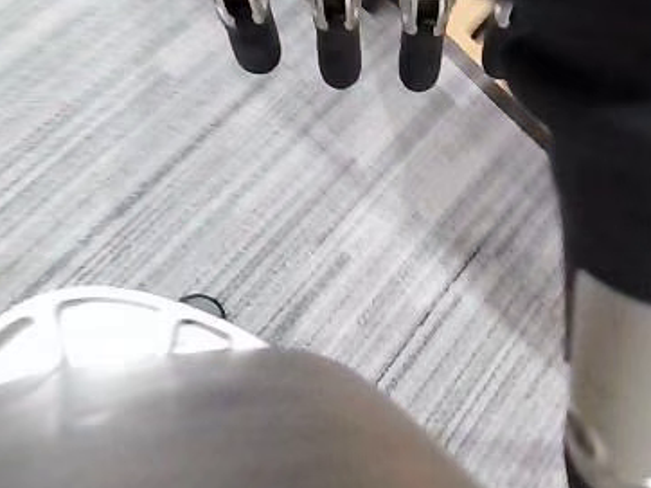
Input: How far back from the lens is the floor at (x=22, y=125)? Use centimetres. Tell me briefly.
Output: It's about 61.9 cm away.
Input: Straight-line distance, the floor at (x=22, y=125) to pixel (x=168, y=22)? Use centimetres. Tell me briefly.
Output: That's roughly 19.5 cm.
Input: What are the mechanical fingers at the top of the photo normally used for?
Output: They are used for gripping and holding objects.
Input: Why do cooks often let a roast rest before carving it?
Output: Resting helps the meat keep more of its juices when it is cut.
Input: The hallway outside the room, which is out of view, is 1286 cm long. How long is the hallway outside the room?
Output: The hallway is 1286 cm long.
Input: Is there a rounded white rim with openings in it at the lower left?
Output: Yes, there is.
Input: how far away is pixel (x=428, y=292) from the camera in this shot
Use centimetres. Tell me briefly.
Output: Maybe 63.1 cm.
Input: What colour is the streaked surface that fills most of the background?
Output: Light grey
